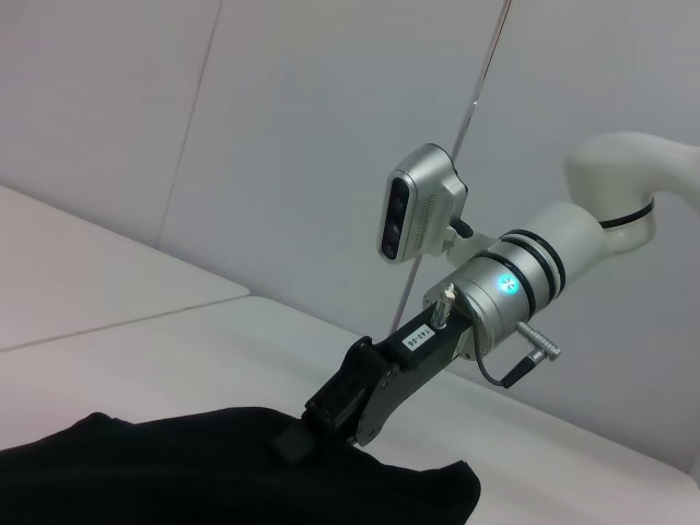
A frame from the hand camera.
the spot at column 375, row 177 ↔ the spot at column 236, row 49 distance (centimetres) = 26.1
the spot at column 697, row 127 observed depth (centimetres) = 76.4
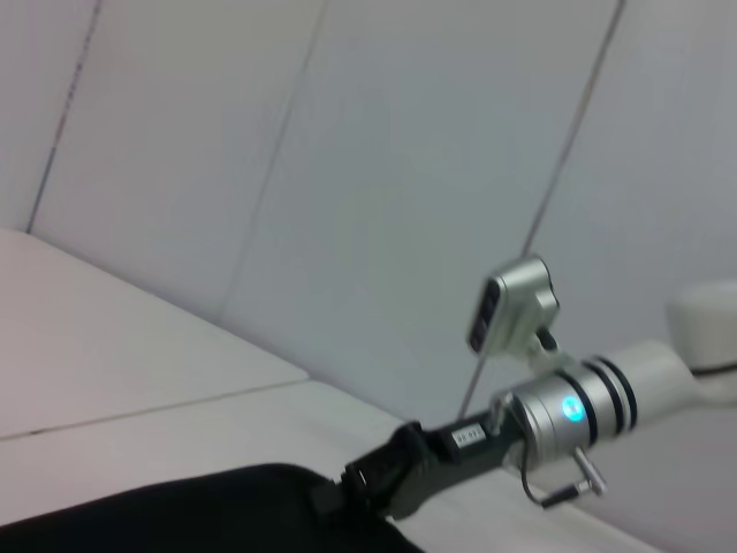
the spot at column 105, row 266 ↔ the spot at column 362, row 247 distance (centimetres) = 41.8
the spot at column 362, row 247 observed depth (centimetres) = 93.9
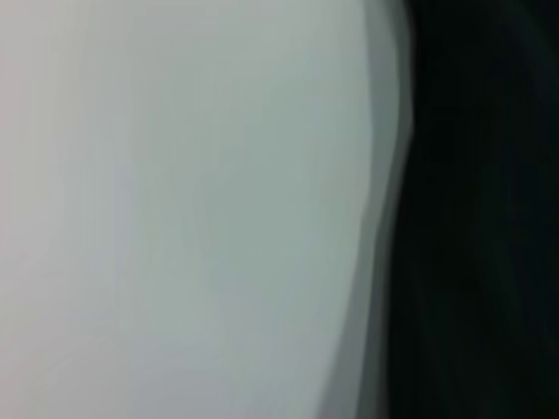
the spot at column 205, row 273 ↔ the spot at column 123, row 377 distance (centimetres) = 3.3
the spot at column 156, row 289 observed depth (centimetres) = 17.7
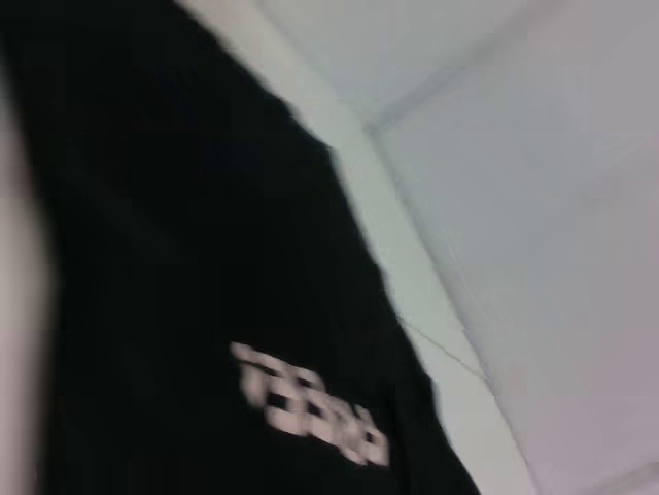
the spot at column 470, row 121 ↔ the spot at column 275, row 95 distance (centimetres) = 50.8
the spot at column 207, row 103 observed depth (centimetres) = 56.7
